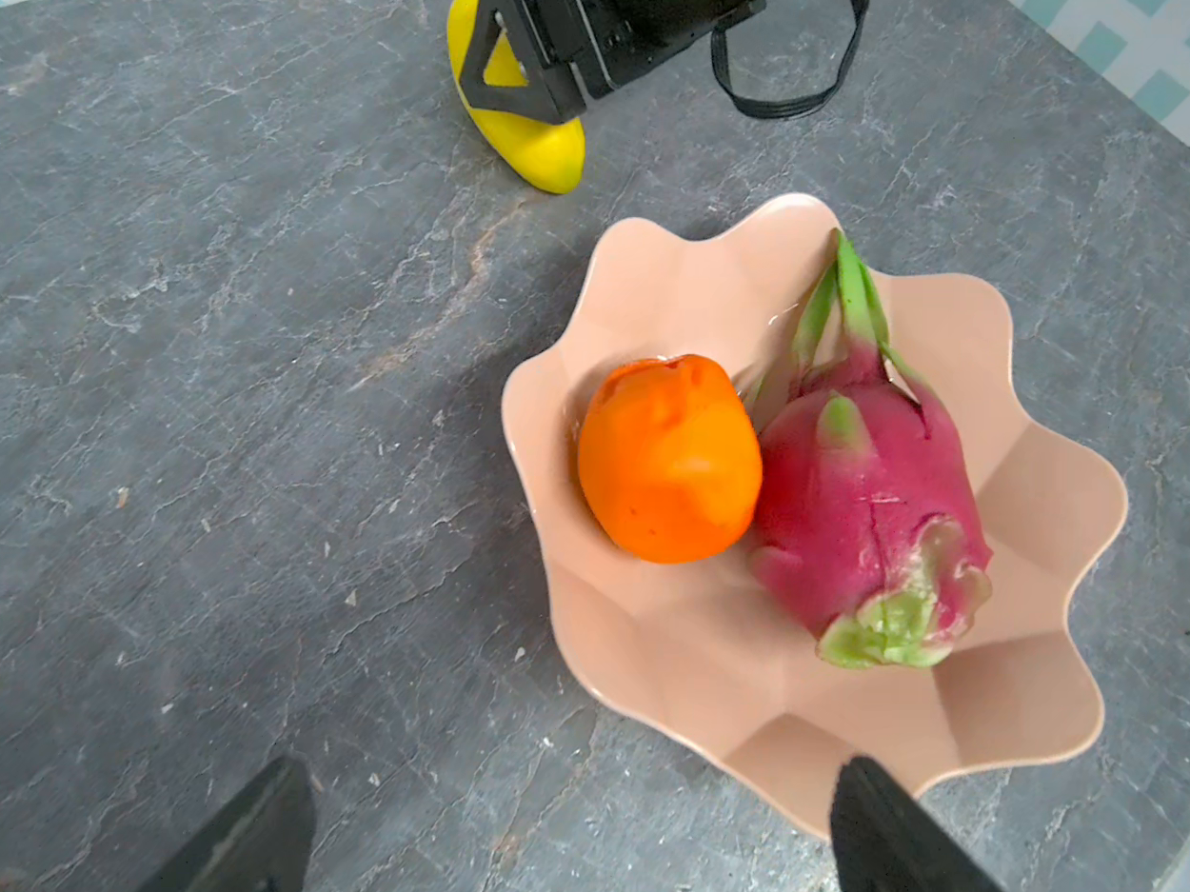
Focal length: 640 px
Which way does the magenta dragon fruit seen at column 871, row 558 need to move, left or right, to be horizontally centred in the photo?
Left

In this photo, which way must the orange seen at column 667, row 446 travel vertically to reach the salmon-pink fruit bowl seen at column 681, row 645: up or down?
Down

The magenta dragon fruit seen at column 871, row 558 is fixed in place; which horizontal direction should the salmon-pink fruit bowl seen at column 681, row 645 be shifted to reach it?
Right

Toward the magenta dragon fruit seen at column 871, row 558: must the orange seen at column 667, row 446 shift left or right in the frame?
Right

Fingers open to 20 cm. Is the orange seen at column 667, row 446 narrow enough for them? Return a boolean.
True

